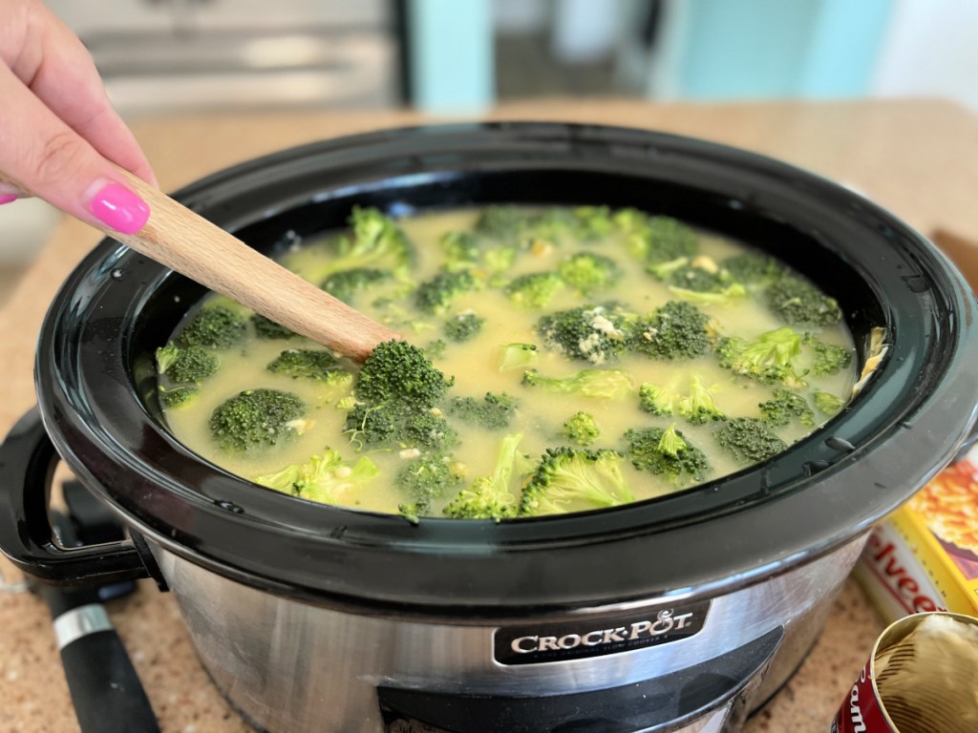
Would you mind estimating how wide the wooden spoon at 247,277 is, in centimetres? about 2.1 cm
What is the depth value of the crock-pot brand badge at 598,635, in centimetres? about 40.3 cm
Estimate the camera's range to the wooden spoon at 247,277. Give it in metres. about 0.489 m
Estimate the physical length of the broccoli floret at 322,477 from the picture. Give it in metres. about 0.048 m
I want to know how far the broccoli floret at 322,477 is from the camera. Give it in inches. about 18.4 in
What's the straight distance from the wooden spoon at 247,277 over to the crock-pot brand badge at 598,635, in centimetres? about 20.3 cm
